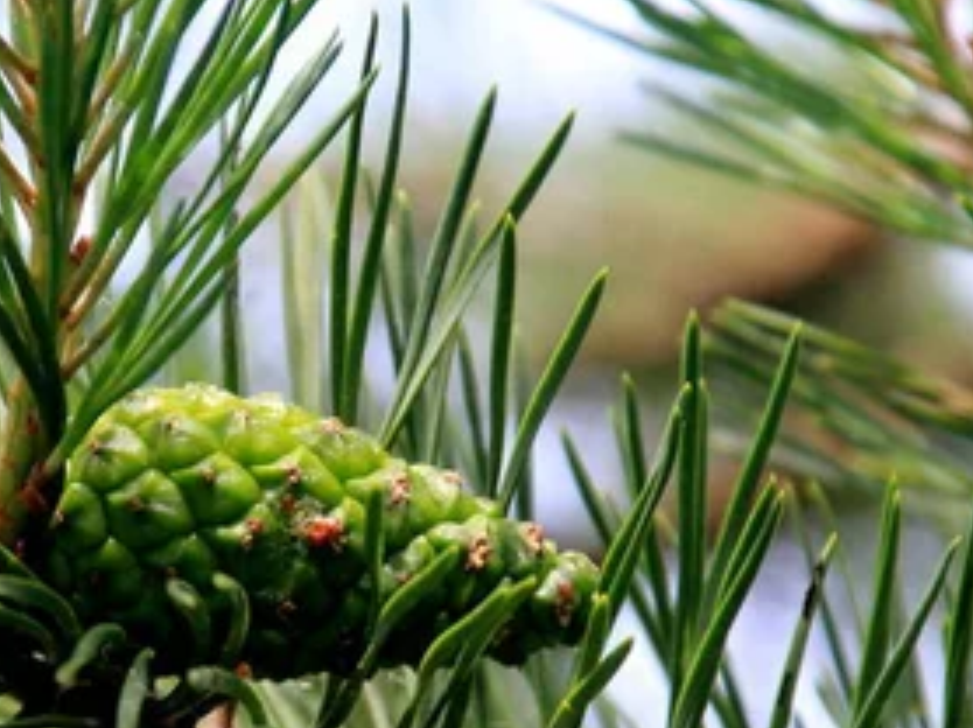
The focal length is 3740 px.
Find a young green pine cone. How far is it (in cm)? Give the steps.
Position in the image: (285, 540)
Edge pixels: (61, 505), (586, 589)
Size in pixels = √((586 − 61)² + (589 − 505)²) = 532 px
Physical size ≈ 4.3 cm
Depth = focal length × physical size ÷ size in pixels = 3740 × 4.3 ÷ 532 = 30.2 cm
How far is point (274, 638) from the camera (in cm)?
30.3
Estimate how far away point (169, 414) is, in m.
0.305
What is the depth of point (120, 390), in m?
0.299
